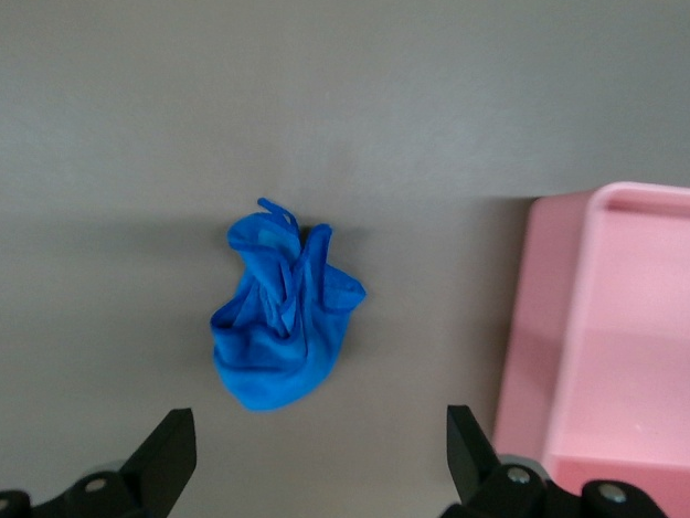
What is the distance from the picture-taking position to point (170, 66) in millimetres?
317

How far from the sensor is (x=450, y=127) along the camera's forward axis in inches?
12.75

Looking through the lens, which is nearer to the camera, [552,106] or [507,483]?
[507,483]

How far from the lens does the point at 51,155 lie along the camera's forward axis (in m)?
0.33

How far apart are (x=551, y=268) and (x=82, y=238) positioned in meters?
0.35

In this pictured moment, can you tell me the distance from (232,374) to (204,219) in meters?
0.12

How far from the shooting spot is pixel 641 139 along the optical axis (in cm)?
32.5

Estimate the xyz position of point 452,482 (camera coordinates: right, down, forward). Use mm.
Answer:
(95, 197, 374)

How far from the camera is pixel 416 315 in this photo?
1.146ft

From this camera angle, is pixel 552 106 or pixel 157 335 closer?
pixel 552 106

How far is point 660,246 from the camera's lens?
0.34 meters

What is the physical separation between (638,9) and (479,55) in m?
0.12

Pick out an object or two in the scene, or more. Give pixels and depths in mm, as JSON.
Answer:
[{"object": "pink bin", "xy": [613, 324], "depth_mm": 344}]

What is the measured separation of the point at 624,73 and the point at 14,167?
47.1 centimetres

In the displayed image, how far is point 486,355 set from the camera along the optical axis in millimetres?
354

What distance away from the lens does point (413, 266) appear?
1.124ft

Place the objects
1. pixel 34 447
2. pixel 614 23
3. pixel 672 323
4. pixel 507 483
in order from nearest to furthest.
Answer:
pixel 507 483 < pixel 614 23 < pixel 672 323 < pixel 34 447

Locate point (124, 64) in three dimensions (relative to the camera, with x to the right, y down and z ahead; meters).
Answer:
(-0.165, -0.145, 0.317)
